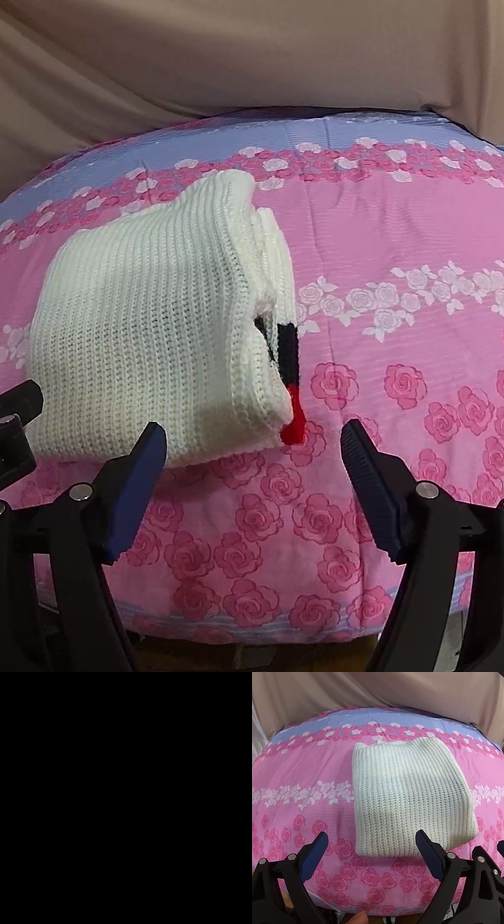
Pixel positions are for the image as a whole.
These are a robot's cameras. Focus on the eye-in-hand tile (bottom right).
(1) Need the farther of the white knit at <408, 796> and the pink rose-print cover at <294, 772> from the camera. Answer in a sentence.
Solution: That would be the pink rose-print cover.
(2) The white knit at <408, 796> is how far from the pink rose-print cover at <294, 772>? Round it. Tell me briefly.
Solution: Just about 13 inches.
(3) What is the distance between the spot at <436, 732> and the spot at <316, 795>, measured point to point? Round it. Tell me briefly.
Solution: Best guess: 19 inches.
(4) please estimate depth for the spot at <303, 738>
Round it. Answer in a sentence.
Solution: It's roughly 15 inches from the lens.
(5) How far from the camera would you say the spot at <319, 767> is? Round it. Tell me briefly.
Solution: Looks like 11 inches.
